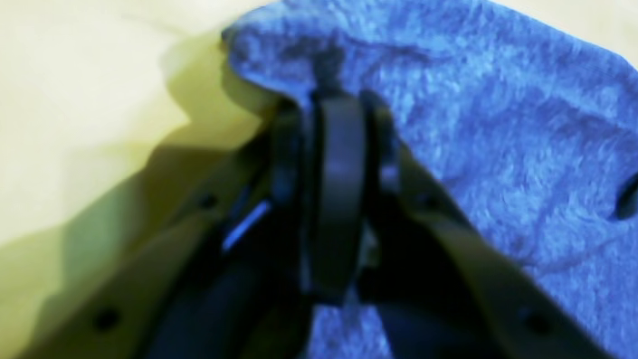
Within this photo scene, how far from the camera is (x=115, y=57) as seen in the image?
106mm

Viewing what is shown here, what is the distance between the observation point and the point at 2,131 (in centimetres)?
9.6

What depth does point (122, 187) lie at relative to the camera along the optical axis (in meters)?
0.11

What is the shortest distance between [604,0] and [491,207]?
129 millimetres

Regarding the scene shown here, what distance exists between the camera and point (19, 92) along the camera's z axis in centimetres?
9.7

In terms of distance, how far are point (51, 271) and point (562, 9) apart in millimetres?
205

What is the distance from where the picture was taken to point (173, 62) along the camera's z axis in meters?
0.11

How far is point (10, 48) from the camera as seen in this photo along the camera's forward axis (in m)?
0.10

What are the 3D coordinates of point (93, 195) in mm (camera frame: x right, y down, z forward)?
(-49, 3, 108)

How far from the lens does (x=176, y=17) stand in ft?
0.37

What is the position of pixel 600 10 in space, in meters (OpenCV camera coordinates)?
(0.128, -0.077, 0.216)

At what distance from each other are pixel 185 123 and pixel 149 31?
22mm

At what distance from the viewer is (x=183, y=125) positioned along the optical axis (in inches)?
4.61

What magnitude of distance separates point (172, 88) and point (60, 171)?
0.03m

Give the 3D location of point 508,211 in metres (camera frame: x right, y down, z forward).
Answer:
(0.066, 0.011, 0.170)

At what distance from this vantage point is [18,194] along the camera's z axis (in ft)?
0.33
